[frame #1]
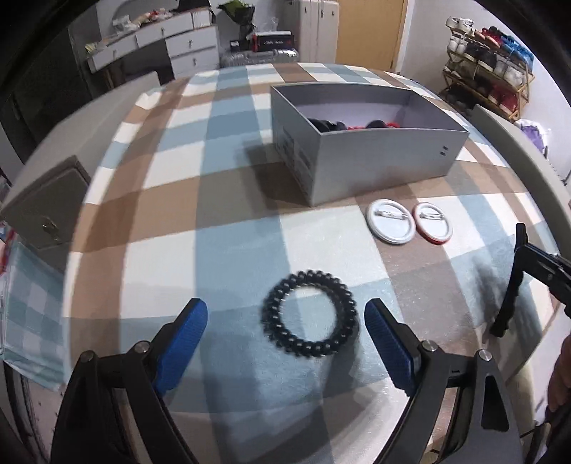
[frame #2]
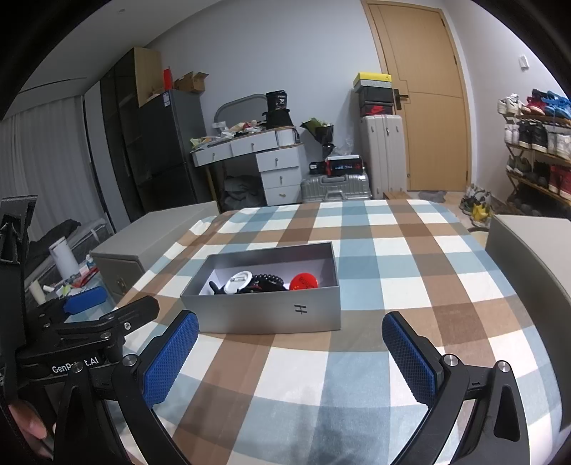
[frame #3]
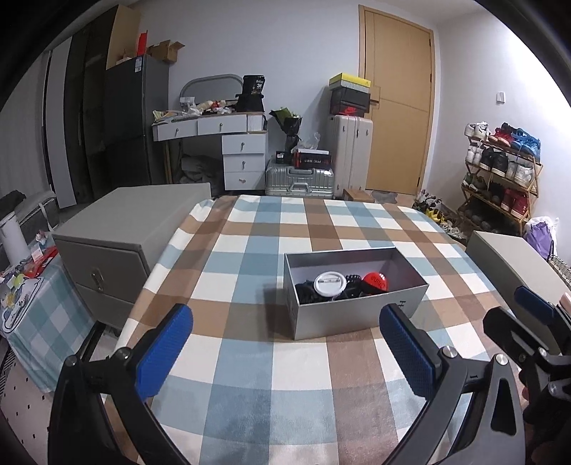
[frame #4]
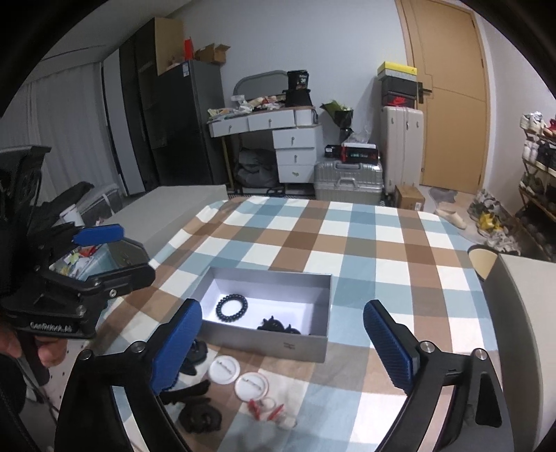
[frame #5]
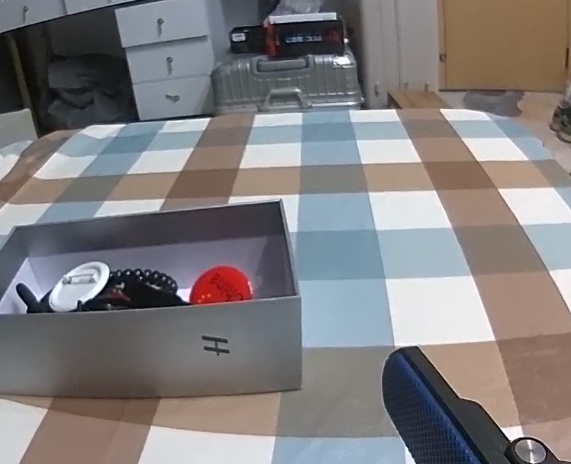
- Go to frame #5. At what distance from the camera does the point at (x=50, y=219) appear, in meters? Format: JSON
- {"answer_m": 0.418}
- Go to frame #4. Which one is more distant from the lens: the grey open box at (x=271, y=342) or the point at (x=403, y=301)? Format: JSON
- {"answer": "point at (x=403, y=301)"}
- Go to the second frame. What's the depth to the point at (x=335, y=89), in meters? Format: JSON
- {"answer_m": 1.600}
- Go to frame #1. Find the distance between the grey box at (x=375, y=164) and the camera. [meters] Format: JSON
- {"answer_m": 0.145}
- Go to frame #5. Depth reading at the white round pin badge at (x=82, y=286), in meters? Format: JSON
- {"answer_m": 0.257}
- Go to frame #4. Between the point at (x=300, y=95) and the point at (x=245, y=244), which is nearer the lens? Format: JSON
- {"answer": "point at (x=245, y=244)"}
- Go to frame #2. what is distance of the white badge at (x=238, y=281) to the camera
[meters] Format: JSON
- {"answer_m": 0.279}
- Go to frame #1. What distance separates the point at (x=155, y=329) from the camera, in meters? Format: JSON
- {"answer_m": 0.115}
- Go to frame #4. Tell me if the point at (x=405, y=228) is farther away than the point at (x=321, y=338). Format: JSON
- {"answer": true}
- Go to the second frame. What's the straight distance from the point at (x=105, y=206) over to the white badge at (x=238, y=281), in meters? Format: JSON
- {"answer_m": 3.321}
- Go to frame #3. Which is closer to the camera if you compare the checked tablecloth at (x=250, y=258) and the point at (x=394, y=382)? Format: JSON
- {"answer": "point at (x=394, y=382)"}
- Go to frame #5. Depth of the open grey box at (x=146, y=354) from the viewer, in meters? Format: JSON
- {"answer_m": 0.219}
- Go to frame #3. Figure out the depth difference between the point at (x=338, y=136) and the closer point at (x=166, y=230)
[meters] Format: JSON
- {"answer_m": 1.049}
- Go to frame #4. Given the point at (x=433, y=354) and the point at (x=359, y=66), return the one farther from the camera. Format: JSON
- {"answer": "point at (x=359, y=66)"}
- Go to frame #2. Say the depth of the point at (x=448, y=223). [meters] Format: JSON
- {"answer_m": 0.400}
